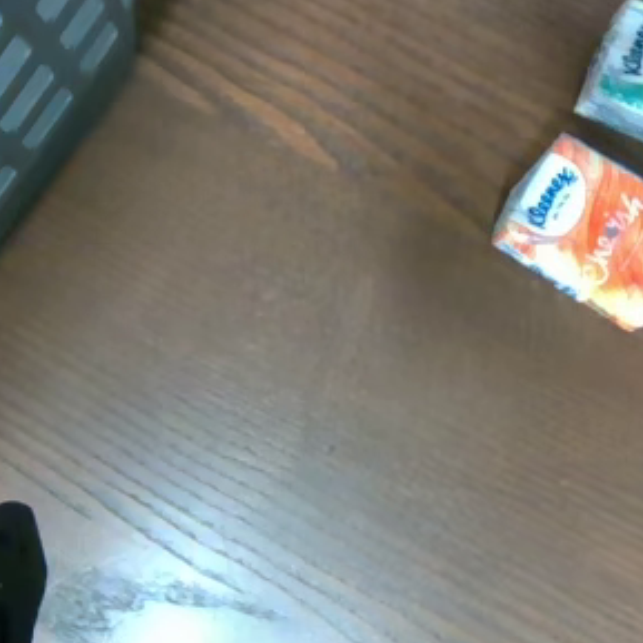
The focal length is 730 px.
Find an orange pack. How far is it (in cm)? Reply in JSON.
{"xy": [590, 225], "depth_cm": 29.8}
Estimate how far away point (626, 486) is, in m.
0.311
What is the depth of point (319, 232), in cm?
32.2
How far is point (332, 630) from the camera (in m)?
0.300
